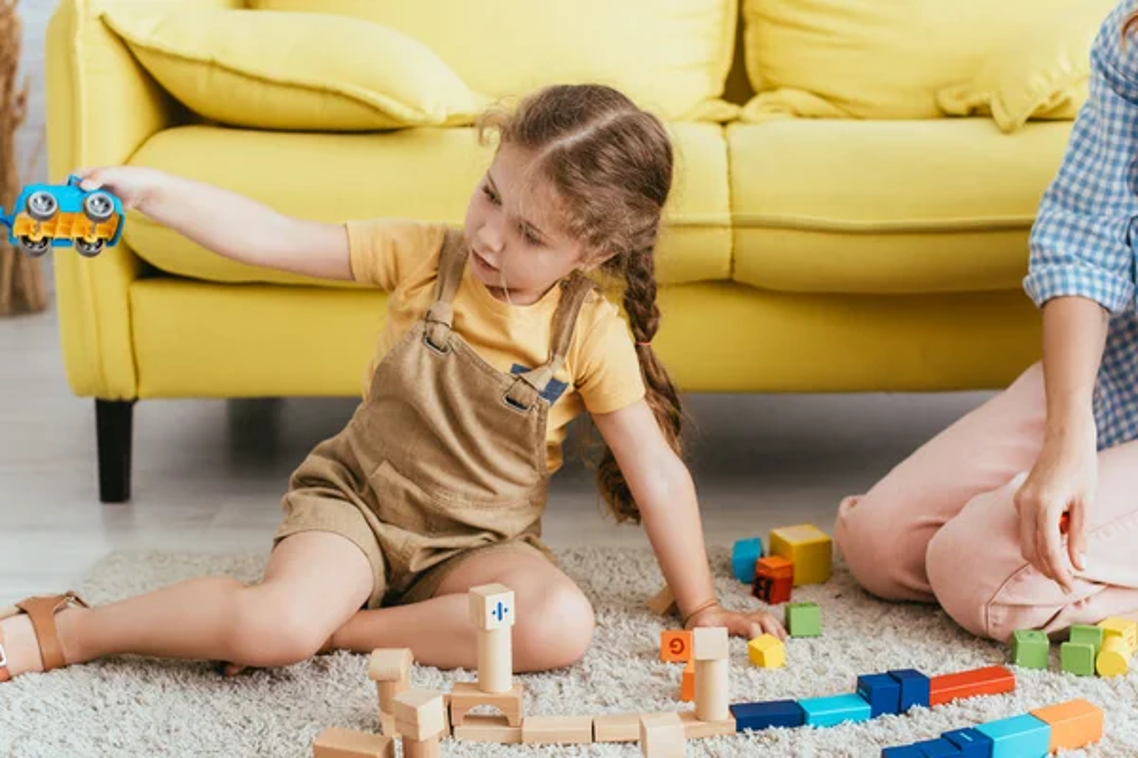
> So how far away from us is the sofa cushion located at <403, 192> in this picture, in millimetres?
Estimated at 2523 mm.
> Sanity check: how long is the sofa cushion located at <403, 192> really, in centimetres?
That's around 70.7 cm.
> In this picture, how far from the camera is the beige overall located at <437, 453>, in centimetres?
Close to 216.7 cm.
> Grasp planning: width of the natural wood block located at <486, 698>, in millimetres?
Around 62 mm, I'd say.
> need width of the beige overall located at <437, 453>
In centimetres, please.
roughly 24.8 cm
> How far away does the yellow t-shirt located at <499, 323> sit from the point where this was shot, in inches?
The depth is 85.2 in.
